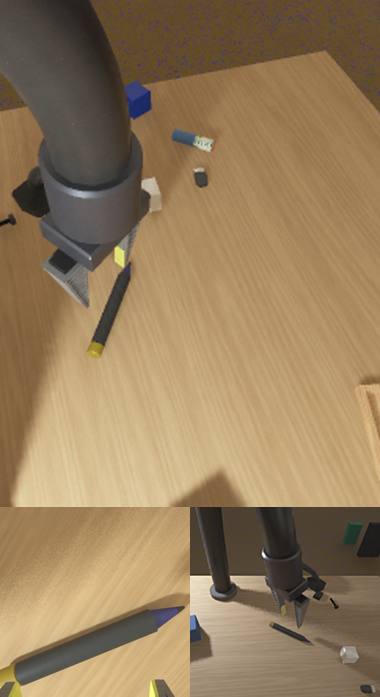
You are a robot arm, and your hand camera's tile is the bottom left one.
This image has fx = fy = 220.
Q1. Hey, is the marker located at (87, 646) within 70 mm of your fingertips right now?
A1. Yep

